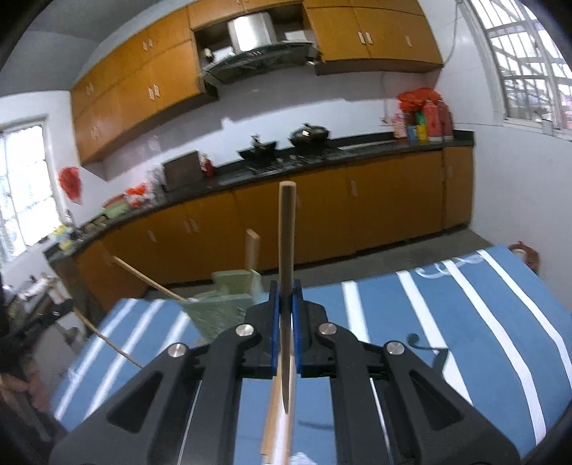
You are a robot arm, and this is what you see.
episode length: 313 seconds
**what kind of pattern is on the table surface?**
it has white stripes on a blue background.

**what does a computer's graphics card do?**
it processes and renders the images shown on the screen.

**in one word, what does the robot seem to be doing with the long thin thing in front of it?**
gripping

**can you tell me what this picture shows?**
a black gripper is in front of a long wooden stick over a blue and white table, with a pale green container and a kitchen with brown cabinets behind it.

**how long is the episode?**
313 seconds

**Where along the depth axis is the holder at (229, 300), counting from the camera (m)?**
Around 0.29 m.

